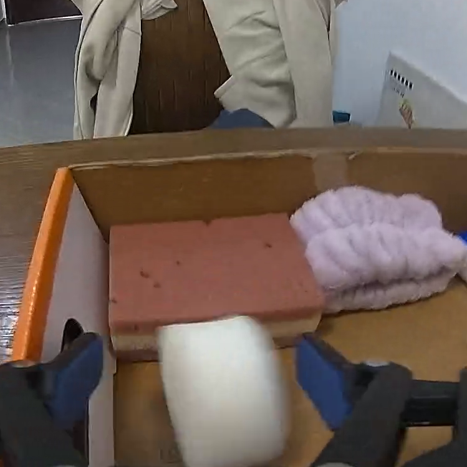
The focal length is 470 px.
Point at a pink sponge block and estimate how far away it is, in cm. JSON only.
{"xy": [209, 276], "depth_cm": 22.0}
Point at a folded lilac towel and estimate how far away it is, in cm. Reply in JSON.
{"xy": [373, 250], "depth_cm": 22.3}
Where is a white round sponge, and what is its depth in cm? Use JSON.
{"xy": [225, 394], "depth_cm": 14.5}
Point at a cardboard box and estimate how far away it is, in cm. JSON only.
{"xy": [328, 176], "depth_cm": 25.2}
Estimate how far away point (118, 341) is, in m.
0.200
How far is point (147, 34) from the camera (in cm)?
80.9
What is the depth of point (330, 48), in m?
0.851
